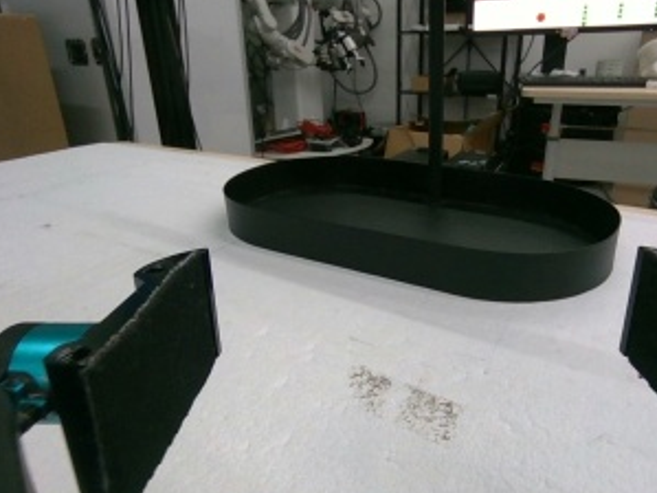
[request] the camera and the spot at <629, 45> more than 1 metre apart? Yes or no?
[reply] yes
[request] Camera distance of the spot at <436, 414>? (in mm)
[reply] Roughly 184 millimetres.
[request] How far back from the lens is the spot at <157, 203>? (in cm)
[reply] It's about 45.5 centimetres away.
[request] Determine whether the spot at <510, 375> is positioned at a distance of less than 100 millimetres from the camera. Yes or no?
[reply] no
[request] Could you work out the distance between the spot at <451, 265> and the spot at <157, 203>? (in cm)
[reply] approx 30.0 centimetres
